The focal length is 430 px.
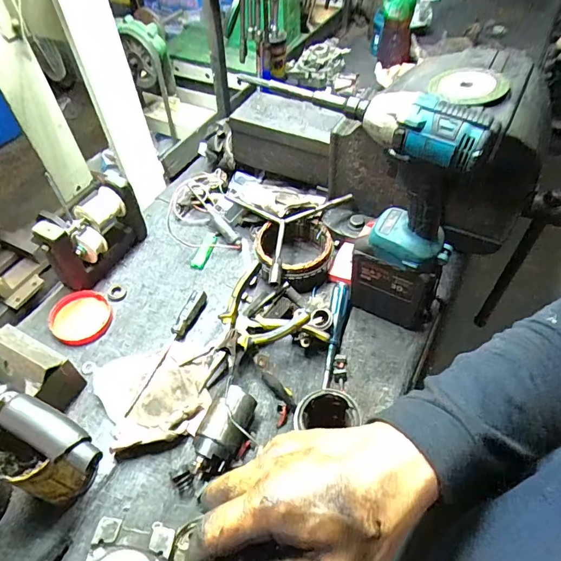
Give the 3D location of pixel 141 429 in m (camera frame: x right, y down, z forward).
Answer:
(-0.172, 0.185, 0.527)

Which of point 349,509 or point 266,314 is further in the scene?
point 266,314

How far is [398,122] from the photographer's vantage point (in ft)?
1.450

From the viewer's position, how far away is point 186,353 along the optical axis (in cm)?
61.6

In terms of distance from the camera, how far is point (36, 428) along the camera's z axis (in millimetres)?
334

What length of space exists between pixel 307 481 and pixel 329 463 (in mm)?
17

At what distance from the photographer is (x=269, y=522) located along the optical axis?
23.0cm

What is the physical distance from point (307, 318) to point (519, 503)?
1.150ft

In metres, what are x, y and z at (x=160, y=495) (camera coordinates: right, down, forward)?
(-0.145, 0.260, 0.516)

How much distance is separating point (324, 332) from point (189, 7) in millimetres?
949

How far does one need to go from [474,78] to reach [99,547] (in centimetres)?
69.8

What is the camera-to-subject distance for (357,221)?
72.3cm

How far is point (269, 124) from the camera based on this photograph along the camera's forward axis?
2.307 feet

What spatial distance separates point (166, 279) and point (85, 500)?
0.332 meters

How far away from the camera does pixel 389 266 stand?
57.7 centimetres

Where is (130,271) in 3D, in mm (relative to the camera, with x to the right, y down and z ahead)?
(-249, -15, 707)

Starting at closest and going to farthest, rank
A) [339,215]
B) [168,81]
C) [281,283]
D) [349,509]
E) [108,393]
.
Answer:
1. [349,509]
2. [108,393]
3. [281,283]
4. [339,215]
5. [168,81]

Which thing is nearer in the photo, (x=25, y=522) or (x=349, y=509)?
(x=349, y=509)

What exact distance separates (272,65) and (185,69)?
360mm

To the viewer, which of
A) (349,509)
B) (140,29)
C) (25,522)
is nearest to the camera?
(349,509)

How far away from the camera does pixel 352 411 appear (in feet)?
1.635

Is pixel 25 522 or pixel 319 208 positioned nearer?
pixel 25 522

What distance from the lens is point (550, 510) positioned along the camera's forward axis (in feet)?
0.758
